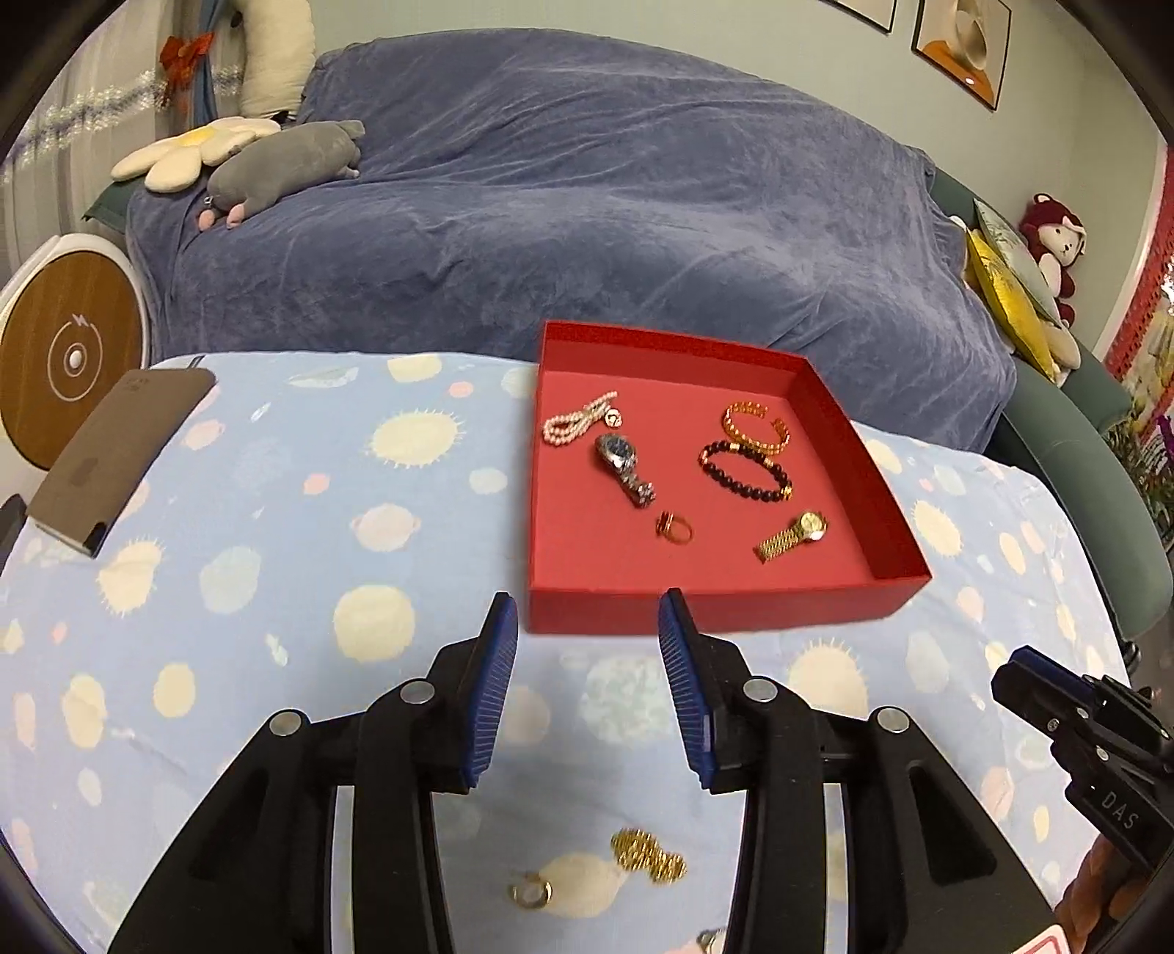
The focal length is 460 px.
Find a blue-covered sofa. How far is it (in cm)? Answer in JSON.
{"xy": [588, 221], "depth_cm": 70.6}
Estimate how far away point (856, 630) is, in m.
0.249
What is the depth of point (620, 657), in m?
0.221
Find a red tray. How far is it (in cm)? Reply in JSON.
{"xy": [720, 606], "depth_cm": 20.9}
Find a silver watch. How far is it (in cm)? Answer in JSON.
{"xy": [622, 470], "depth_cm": 29.7}
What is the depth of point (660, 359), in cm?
37.4
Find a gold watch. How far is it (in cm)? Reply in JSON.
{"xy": [795, 534], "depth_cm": 28.8}
